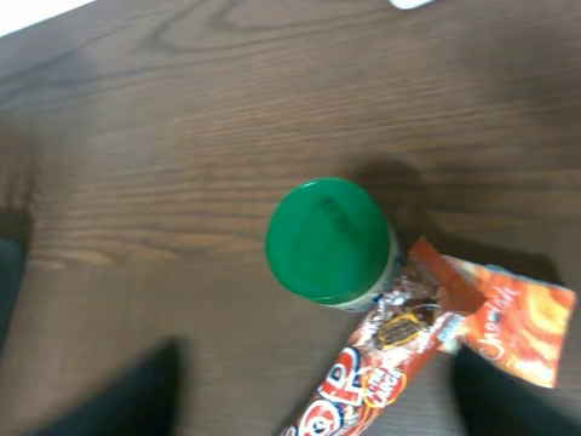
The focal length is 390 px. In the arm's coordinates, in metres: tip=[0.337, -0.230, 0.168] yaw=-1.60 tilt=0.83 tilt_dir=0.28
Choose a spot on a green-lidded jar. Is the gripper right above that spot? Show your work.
Green-lidded jar: at (332, 244)
Where the gripper would land: (390, 354)
Gap right in the picture ≈ -0.022 m
Gap up in the picture ≈ 0.054 m
Picture right, in the arm's axes = (cos(yaw), sin(yaw)) = (cos(-1.60), sin(-1.60)) = (-0.029, -1.000)
Picture up, in the arm's axes = (-sin(yaw), cos(yaw)) = (1.000, -0.029)
Move = gap right × picture right + gap up × picture up = -0.022 × (-0.029, -1.000) + 0.054 × (1.000, -0.029) = (0.055, 0.020) m
Target = tip + move = (0.337, -0.230) + (0.055, 0.020) = (0.392, -0.210) m
Length of the move = √(0.055² + 0.020²) = 0.059 m
Lined up (within 0.02 m)? 0.059 ≥ 0.02, so no
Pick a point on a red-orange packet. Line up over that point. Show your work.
Red-orange packet: at (413, 320)
Where the gripper would land: (390, 354)
Gap right in the picture ≈ 0.014 m
Gap up in the picture ≈ 0.018 m
Picture right, in the arm's axes = (cos(yaw), sin(yaw)) = (cos(-1.60), sin(-1.60)) = (-0.029, -1.000)
Picture up, in the arm's axes = (-sin(yaw), cos(yaw)) = (1.000, -0.029)
Move = gap right × picture right + gap up × picture up = 0.014 × (-0.029, -1.000) + 0.018 × (1.000, -0.029) = (0.018, -0.015) m
Target = tip + move = (0.337, -0.230) + (0.018, -0.015) = (0.355, -0.245) m
Length of the move = √(0.018² + (-0.015)²) = 0.023 m
Lined up before moving (within 0.02 m)? 0.023 ≥ 0.02, so no
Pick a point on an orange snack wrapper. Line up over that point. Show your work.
Orange snack wrapper: at (516, 327)
Where the gripper would land: (390, 354)
Gap right in the picture ≈ 0.068 m
Gap up in the picture ≈ 0.014 m
Picture right, in the arm's axes = (cos(yaw), sin(yaw)) = (cos(-1.60), sin(-1.60)) = (-0.029, -1.000)
Picture up, in the arm's axes = (-sin(yaw), cos(yaw)) = (1.000, -0.029)
Move = gap right × picture right + gap up × picture up = 0.068 × (-0.029, -1.000) + 0.014 × (1.000, -0.029) = (0.012, -0.068) m
Target = tip + move = (0.337, -0.230) + (0.012, -0.068) = (0.349, -0.298) m
Length of the move = √(0.012² + (-0.068)²) = 0.069 m
Lined up before moving (within 0.02 m)? 0.069 ≥ 0.02, so no
